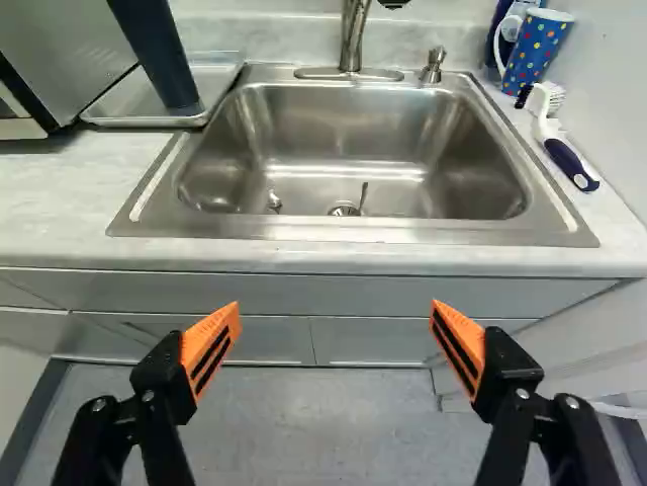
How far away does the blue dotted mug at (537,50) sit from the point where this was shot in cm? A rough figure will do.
The blue dotted mug at (537,50) sits about 46 centimeters away.

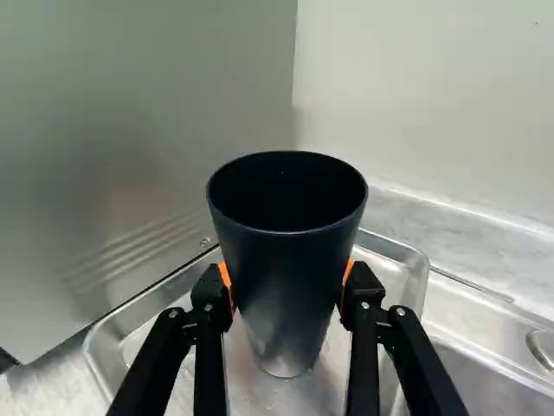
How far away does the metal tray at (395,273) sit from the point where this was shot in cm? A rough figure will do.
The metal tray at (395,273) sits about 28 centimeters away.

